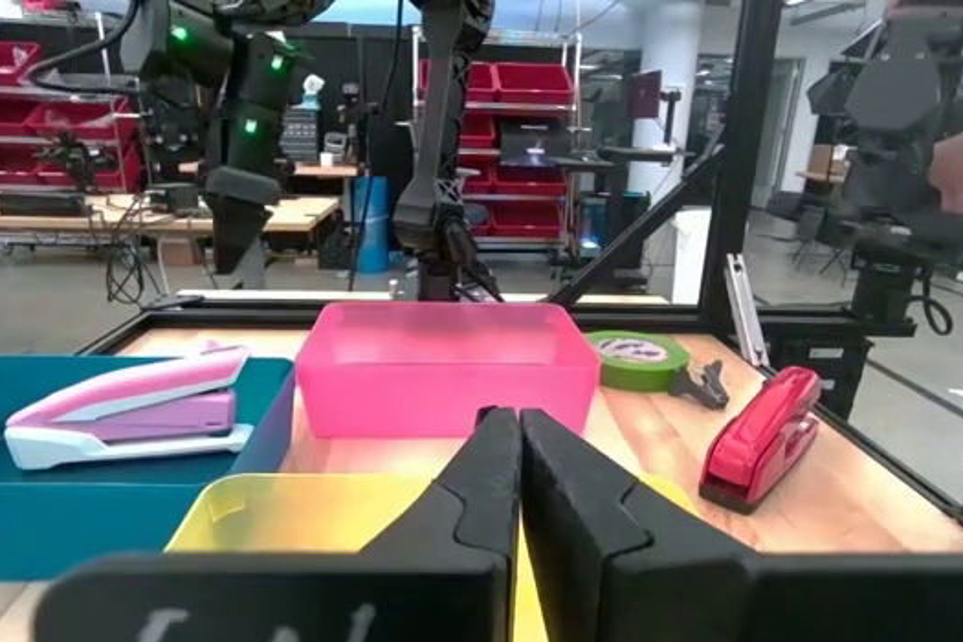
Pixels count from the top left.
In the wrist image, what vertical offset does the red stapler at (762, 442) have from the end effector's pointing axis in cm?
down 15.6 centimetres
From the jaws, how far left or right is the red stapler at (762, 442) in cm?
right 19.6 centimetres
Give the along-axis distance from the fingertip plane to the red stapler at (762, 442). (in cm)
26.8 centimetres
